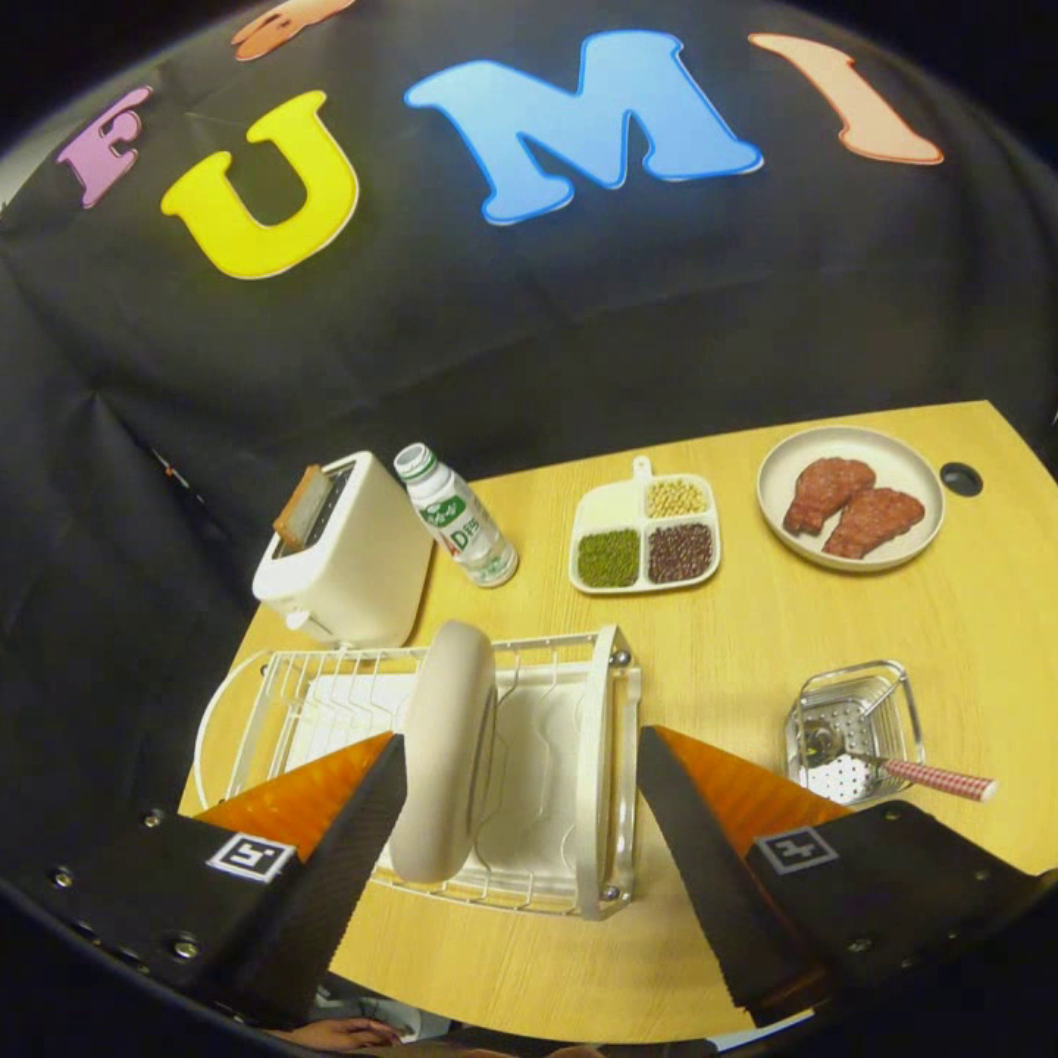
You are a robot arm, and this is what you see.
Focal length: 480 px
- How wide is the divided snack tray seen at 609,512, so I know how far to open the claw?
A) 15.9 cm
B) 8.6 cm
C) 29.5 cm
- A)
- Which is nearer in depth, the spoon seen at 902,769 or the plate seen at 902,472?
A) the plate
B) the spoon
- B)
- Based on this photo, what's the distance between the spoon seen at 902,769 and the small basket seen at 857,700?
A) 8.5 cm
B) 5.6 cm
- A)
